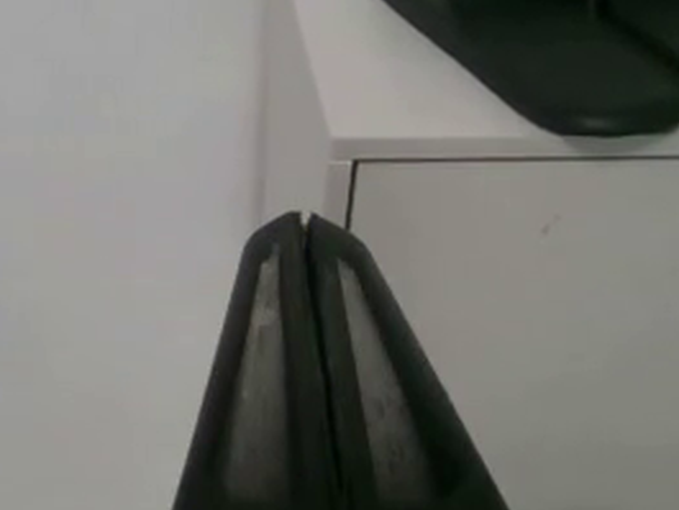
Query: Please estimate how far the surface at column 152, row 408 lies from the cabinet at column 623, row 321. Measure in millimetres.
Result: It comes to 420 mm.
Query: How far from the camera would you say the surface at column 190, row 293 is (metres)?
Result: 0.588 m.
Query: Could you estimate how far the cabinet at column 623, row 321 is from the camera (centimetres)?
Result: Approximately 33.4 cm.
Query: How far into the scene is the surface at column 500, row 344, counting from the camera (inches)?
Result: The surface at column 500, row 344 sits about 13.0 in away.
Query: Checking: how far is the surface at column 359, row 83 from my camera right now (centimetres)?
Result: Maybe 29.1 cm.
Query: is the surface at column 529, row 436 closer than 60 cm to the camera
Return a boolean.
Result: true
